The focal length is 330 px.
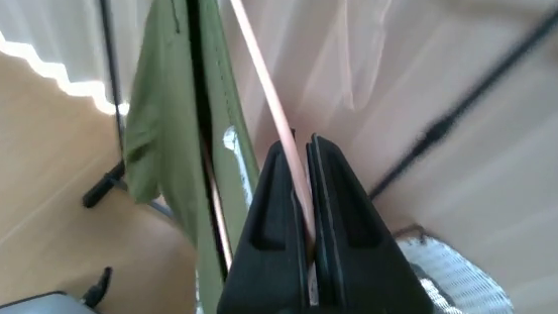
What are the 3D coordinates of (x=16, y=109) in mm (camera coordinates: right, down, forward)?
(-1010, -183, 1237)

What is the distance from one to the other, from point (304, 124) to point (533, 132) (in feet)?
1.87

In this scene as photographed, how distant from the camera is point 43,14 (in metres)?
1.02

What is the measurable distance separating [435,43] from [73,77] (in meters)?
1.22

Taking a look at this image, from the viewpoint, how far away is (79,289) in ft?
3.18

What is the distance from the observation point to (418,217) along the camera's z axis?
1.07m

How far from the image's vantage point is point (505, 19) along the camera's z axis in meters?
0.60

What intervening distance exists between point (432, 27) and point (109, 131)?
1.17 metres

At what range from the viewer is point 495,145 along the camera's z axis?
805 millimetres

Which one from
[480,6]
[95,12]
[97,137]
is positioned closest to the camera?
[480,6]

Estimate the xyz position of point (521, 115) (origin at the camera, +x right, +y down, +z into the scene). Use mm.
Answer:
(544, -93, 723)

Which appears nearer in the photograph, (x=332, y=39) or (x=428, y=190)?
(x=332, y=39)

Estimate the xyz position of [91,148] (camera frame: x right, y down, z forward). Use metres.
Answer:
(-0.708, -0.030, 1.221)

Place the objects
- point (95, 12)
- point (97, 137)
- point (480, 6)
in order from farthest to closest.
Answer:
point (97, 137) > point (95, 12) > point (480, 6)

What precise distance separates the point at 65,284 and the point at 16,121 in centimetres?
66.9

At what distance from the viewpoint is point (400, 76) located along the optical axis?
2.490 ft

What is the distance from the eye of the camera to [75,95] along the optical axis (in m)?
1.30

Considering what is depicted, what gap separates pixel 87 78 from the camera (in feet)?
3.97

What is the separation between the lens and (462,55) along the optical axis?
666mm

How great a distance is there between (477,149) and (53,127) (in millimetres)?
1432

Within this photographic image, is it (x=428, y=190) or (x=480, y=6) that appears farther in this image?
(x=428, y=190)

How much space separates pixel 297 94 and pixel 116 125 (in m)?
0.79
